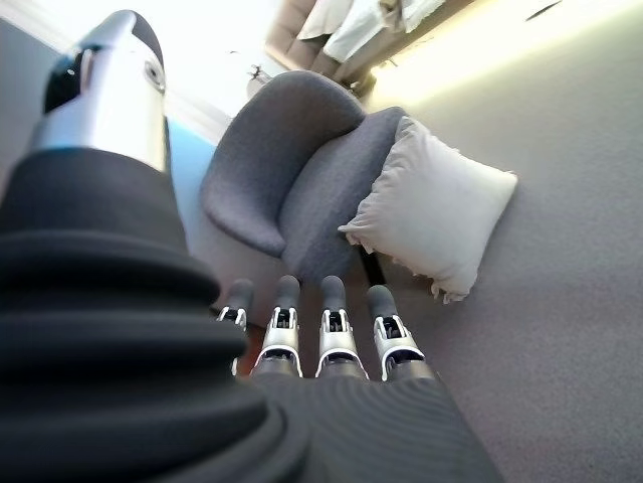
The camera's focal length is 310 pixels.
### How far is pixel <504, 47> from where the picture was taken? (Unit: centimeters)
117.0

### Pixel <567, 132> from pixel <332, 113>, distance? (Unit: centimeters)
65.1

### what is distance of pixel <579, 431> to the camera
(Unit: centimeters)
53.5

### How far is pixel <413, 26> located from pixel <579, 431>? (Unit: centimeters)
159.2

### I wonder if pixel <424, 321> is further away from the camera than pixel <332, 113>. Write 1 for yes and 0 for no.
0

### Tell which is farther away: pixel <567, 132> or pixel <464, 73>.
pixel <464, 73>

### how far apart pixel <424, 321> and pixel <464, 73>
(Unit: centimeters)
103.5

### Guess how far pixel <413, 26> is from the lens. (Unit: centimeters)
148.5

